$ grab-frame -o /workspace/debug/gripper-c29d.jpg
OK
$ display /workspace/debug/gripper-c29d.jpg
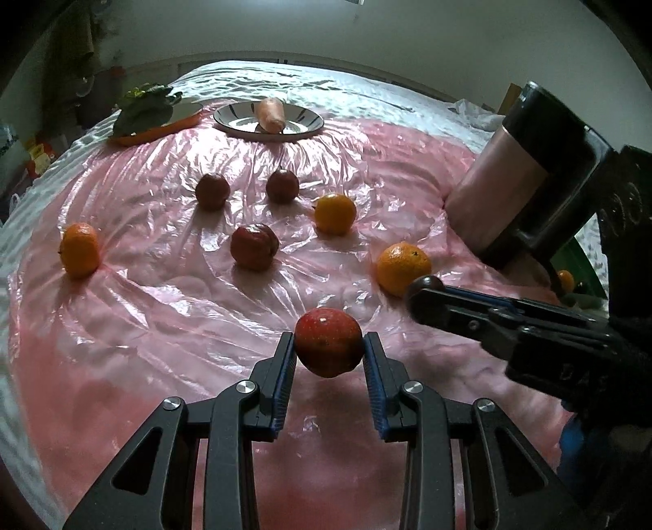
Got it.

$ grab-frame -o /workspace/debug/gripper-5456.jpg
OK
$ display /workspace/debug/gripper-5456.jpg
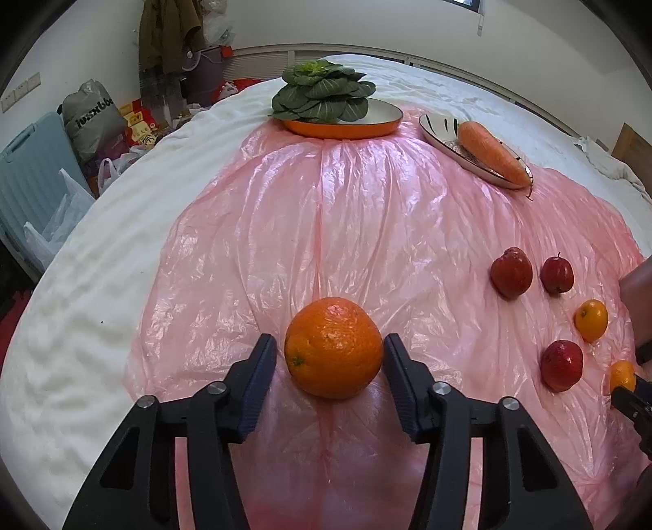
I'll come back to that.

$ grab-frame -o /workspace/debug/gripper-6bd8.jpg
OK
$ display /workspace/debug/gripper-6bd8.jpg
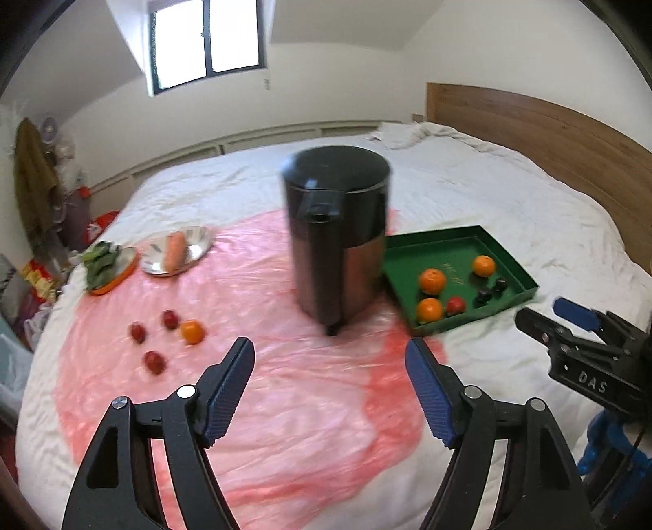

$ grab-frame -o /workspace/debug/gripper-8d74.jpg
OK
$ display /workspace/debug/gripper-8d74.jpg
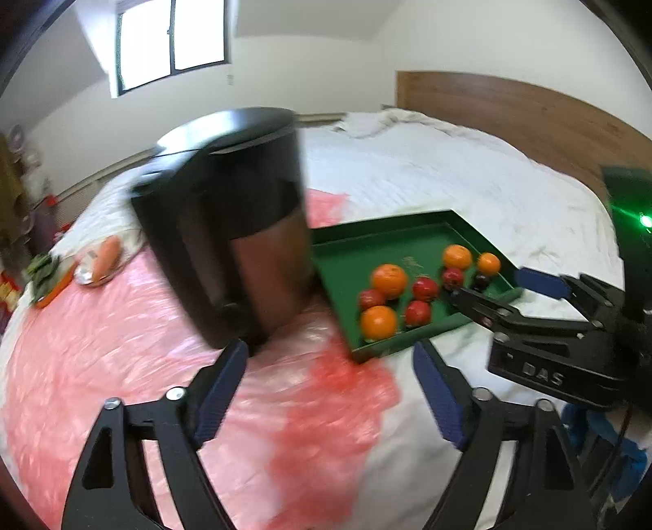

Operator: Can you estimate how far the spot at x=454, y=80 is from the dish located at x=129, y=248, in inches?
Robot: 63.7 in
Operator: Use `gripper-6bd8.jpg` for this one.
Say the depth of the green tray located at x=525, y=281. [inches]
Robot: 15.3 in
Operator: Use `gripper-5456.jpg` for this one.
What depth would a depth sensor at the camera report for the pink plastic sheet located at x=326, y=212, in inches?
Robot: 6.3 in
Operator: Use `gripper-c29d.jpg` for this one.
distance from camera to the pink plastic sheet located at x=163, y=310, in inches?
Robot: 5.4 in
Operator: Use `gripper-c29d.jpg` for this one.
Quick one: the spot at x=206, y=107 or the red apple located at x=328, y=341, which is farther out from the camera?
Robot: the spot at x=206, y=107
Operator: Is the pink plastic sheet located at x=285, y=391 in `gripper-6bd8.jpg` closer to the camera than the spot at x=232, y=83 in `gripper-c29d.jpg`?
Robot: yes
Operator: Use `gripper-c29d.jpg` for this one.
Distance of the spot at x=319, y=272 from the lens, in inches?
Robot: 7.3 in
